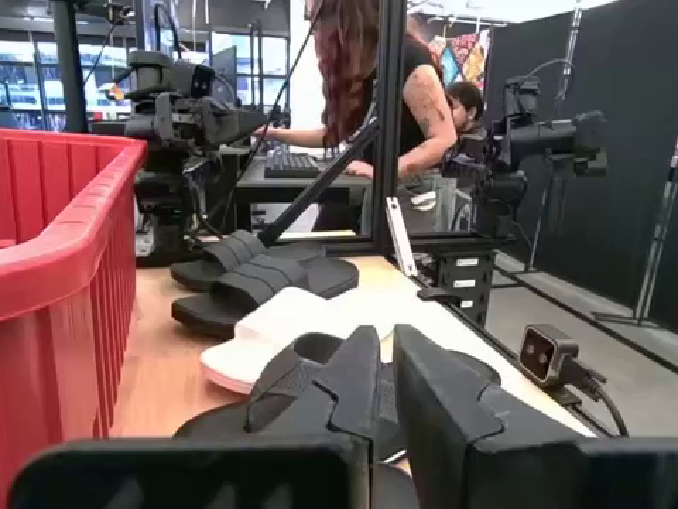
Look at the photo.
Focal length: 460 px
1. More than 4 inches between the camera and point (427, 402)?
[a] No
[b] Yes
[a]
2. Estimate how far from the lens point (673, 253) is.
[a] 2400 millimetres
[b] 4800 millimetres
[a]
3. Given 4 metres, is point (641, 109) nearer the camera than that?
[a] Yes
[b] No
[a]
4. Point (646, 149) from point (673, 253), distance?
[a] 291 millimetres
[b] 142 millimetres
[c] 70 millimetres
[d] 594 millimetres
[d]
